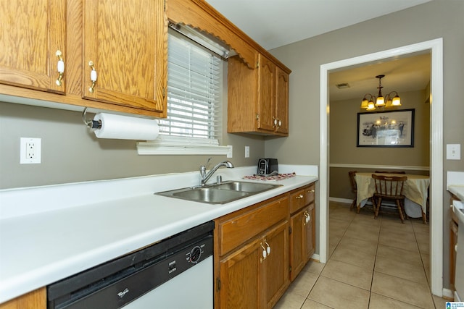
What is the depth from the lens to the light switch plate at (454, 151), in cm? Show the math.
Opposite edges: (453, 143), (453, 160)
Physical span across the view ≈ 12.6 cm
Span in the image = 160 − 143 = 17 px
Focal length ≈ 220 px
Distance = focal length × physical span ÷ span in the image = 220 × 12.6 ÷ 17 = 163.1 cm
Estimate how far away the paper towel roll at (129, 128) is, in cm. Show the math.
Opposite edges: (92, 128), (159, 131)
Physical span across the view ≈ 33.0 cm
Span in the image = √((159 − 92)² + (131 − 128)²) = 67 px
Distance = focal length × physical span ÷ span in the image = 220 × 33.0 ÷ 67 = 108.4 cm
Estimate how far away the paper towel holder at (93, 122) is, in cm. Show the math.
Opposite edges: (82, 111), (100, 128)
Physical span across the view ≈ 11.7 cm
Span in the image = √((100 − 82)² + (128 − 111)²) = 25 px
Distance = focal length × physical span ÷ span in the image = 220 × 11.7 ÷ 25 = 103.0 cm
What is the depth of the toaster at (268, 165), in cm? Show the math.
Opposite edges: (257, 166), (278, 166)
Physical span across the view ≈ 22.9 cm
Span in the image = 278 − 257 = 21 px
Distance = focal length × physical span ÷ span in the image = 220 × 22.9 ÷ 21 = 239.9 cm
